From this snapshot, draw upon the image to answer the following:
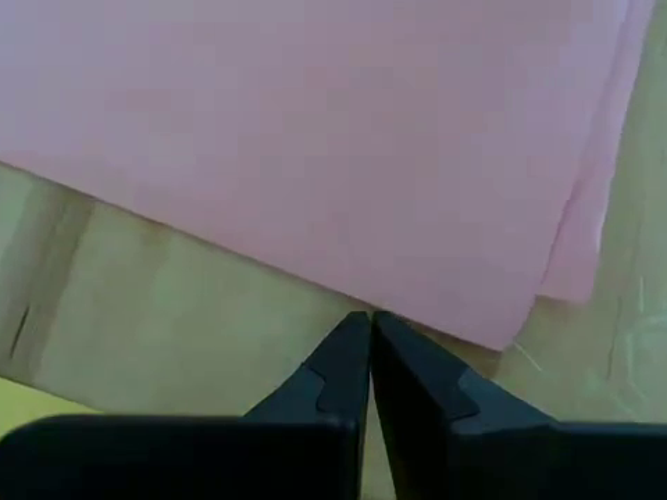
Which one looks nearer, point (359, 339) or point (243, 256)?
point (359, 339)

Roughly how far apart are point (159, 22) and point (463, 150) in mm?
86

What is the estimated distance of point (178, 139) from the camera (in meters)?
0.114

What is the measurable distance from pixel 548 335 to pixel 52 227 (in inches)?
4.91

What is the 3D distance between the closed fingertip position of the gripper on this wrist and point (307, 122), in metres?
0.054

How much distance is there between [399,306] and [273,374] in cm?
3.4

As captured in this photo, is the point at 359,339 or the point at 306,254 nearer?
the point at 359,339

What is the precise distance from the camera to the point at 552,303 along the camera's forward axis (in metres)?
0.101

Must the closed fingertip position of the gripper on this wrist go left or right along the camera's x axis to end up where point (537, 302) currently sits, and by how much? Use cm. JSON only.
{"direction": "right", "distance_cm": 3.7}

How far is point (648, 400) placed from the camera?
0.318 feet

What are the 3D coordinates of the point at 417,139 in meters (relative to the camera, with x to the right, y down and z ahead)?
(0.020, -0.027, 0.109)

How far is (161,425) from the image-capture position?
3.5 cm

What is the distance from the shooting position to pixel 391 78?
0.111 meters

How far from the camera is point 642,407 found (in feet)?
0.318

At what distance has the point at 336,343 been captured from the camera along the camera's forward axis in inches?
3.28

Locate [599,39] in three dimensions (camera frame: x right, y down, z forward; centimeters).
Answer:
(6.3, -5.0, 10.7)

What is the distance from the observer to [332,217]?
108 millimetres

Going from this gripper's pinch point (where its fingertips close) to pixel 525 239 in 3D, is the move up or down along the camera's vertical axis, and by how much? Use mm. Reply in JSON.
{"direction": "up", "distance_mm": 23}

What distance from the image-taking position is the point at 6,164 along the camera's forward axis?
4.67 inches

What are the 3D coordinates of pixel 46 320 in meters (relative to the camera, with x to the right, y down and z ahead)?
(-0.074, 0.018, 0.114)

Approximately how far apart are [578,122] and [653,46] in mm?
25

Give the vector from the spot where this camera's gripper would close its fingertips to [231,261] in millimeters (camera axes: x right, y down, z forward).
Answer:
(-34, -17, 0)

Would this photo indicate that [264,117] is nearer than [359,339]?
No

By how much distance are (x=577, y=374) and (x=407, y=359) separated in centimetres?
4.7

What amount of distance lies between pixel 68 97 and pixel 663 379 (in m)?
0.160
